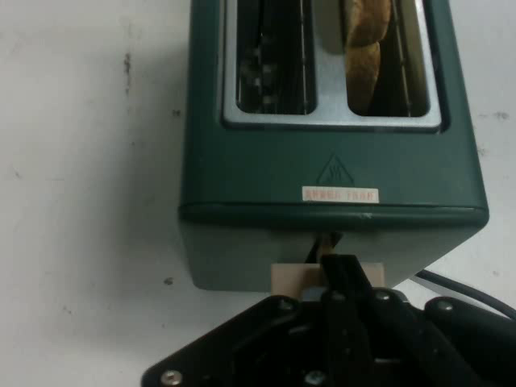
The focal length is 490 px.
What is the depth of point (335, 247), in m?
0.22
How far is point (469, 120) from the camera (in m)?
0.21
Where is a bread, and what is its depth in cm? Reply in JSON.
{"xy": [368, 16], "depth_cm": 21.7}
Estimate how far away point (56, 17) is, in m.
0.41
